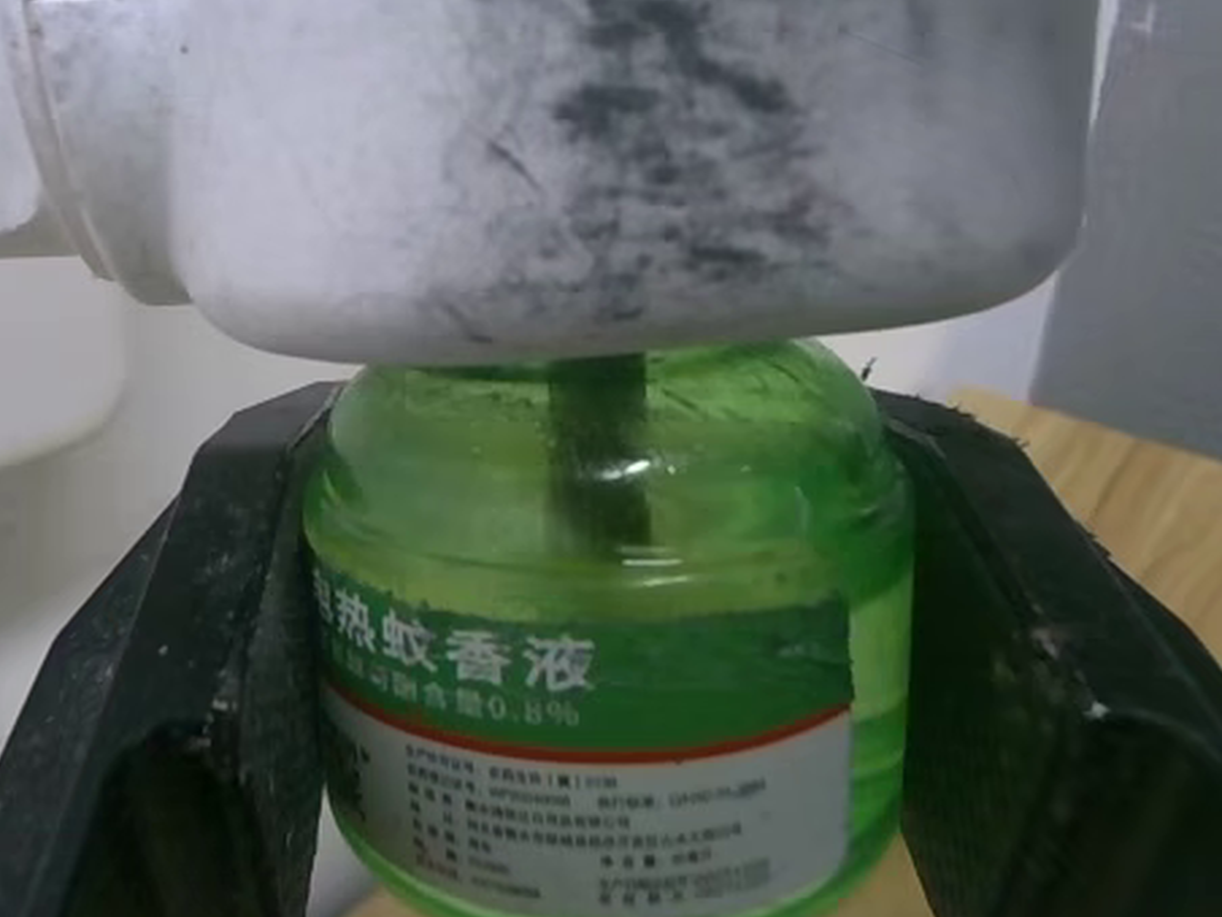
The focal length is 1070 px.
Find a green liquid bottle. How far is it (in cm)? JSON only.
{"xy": [606, 650], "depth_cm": 6.0}
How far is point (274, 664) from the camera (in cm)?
6.4
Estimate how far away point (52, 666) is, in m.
0.06
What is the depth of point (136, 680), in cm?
6.0
